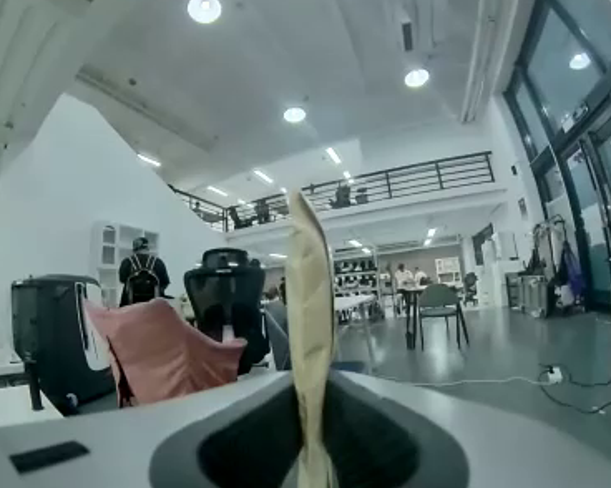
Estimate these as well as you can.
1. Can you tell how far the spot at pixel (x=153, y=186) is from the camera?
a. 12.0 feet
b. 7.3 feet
a.
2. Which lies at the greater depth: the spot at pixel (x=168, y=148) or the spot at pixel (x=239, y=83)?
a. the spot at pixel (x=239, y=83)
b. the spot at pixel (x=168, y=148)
b.
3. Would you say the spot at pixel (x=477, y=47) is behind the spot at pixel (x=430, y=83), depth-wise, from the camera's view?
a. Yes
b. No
b.
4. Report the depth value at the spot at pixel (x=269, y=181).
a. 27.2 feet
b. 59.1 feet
a.
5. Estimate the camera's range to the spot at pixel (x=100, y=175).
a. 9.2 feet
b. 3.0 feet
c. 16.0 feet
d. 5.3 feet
a.
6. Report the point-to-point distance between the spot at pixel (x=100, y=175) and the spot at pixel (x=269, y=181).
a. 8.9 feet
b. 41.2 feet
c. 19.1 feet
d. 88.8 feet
c.
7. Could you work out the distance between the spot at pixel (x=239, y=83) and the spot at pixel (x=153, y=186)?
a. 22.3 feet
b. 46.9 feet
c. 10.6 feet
c.
